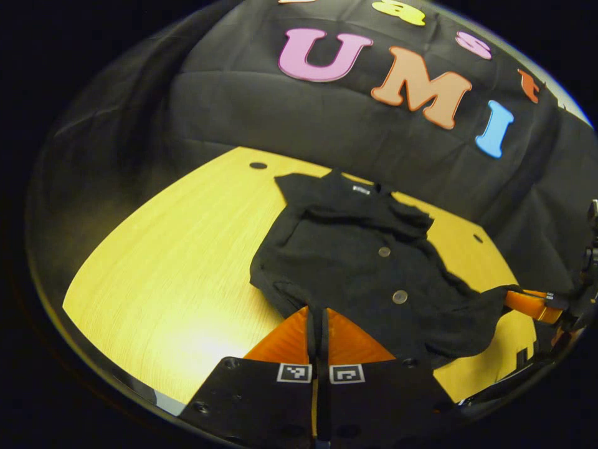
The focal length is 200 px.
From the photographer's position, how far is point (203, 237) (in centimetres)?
27.6

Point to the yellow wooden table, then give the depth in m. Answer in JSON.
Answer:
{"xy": [172, 262], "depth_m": 0.227}

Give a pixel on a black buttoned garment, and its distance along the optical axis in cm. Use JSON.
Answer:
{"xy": [358, 262], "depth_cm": 27.9}

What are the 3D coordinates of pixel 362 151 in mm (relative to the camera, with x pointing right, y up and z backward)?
(216, 295, -627)

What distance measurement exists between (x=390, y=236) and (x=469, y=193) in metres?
0.639

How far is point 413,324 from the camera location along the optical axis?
201mm

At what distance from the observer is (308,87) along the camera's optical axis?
50.8 centimetres

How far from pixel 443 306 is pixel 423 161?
0.599 m

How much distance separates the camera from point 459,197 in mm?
631

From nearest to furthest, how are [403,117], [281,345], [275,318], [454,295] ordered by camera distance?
[281,345]
[275,318]
[454,295]
[403,117]

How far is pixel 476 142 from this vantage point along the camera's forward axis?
465mm

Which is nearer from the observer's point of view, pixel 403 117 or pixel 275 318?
pixel 275 318

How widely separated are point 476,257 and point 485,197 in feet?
1.430

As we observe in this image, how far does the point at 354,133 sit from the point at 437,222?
44.2 cm

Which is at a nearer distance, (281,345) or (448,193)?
(281,345)

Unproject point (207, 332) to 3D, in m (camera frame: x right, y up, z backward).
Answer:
(-0.102, -0.129, -0.167)

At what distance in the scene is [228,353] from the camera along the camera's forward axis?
15.1 cm

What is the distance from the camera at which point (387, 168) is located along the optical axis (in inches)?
25.45

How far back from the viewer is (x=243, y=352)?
0.157m
